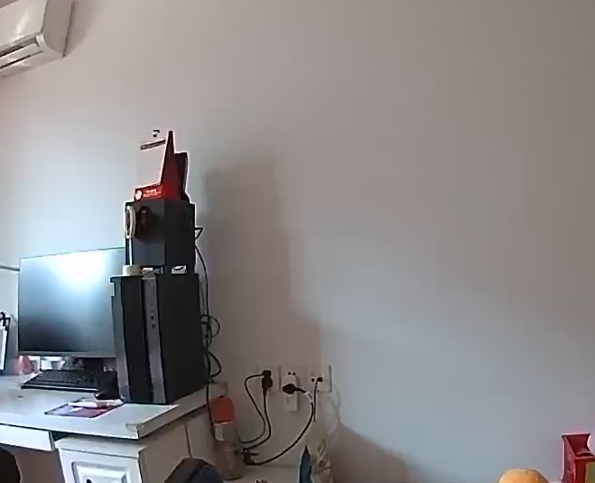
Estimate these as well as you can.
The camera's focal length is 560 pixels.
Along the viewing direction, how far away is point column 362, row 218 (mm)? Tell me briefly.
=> Seen from the camera, point column 362, row 218 lies at a depth of 1744 mm.
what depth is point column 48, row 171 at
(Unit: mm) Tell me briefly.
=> From where the picture was taken, point column 48, row 171 is about 2166 mm away.
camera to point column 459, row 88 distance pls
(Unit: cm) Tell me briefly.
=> The depth of point column 459, row 88 is 169.1 cm.
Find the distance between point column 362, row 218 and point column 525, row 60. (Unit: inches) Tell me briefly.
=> The distance from point column 362, row 218 to point column 525, row 60 is 29.2 in.
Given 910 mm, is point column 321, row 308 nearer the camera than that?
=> no
